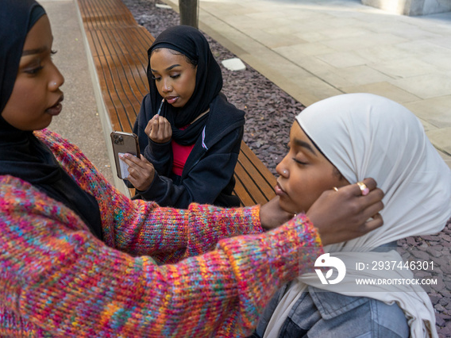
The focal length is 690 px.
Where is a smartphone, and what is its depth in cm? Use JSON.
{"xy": [124, 147], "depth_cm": 203.7}
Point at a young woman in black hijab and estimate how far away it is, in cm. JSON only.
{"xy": [186, 127], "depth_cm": 220.0}
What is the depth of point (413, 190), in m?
1.448
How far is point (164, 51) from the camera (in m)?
2.131
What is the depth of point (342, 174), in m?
1.457
